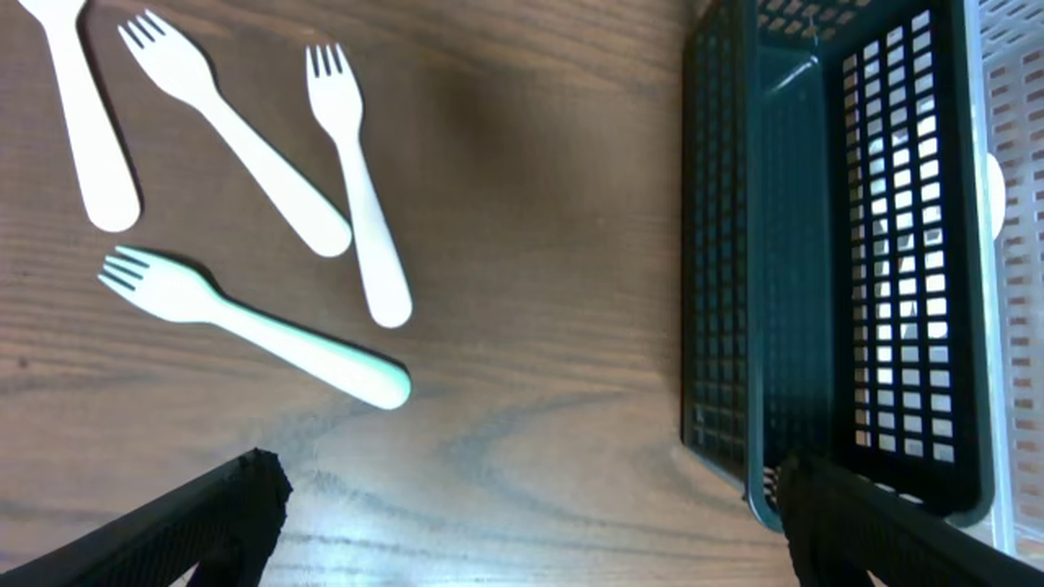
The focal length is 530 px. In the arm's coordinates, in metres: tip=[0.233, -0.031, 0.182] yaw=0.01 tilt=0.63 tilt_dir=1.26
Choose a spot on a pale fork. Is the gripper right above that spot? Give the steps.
Pale fork: at (335, 97)
Going straight down, the gripper lands at: (444, 406)
Error right in the picture ≈ -0.063 m
Error up in the picture ≈ 0.164 m
Picture right, in the arm's axes = (cos(yaw), sin(yaw)) = (cos(0.01), sin(0.01)) = (1.000, 0.010)
Picture up, in the arm's axes = (-sin(yaw), cos(yaw)) = (-0.010, 1.000)
Move = error right × picture right + error up × picture up = -0.063 × (1.000, 0.010) + 0.164 × (-0.010, 1.000) = (-0.065, 0.163) m
New position = tip + move = (0.233, -0.031) + (-0.065, 0.163) = (0.168, 0.132) m
Distance to move = √((-0.065)² + 0.163²) = 0.175 m
Lined up (within 0.02 m)? 0.175 ≥ 0.02, so no
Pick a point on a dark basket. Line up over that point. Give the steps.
Dark basket: at (836, 317)
Going straight down, the gripper lands at: (444, 406)
Error right in the picture ≈ 0.238 m
Error up in the picture ≈ 0.053 m
Picture right, in the arm's axes = (cos(yaw), sin(yaw)) = (cos(0.01), sin(0.01)) = (1.000, 0.010)
Picture up, in the arm's axes = (-sin(yaw), cos(yaw)) = (-0.010, 1.000)
Move = error right × picture right + error up × picture up = 0.238 × (1.000, 0.010) + 0.053 × (-0.010, 1.000) = (0.237, 0.055) m
New position = tip + move = (0.233, -0.031) + (0.237, 0.055) = (0.470, 0.024) m
Distance to move = √(0.237² + 0.055²) = 0.243 m
Lined up before moving (within 0.02 m)? 0.243 ≥ 0.02, so no
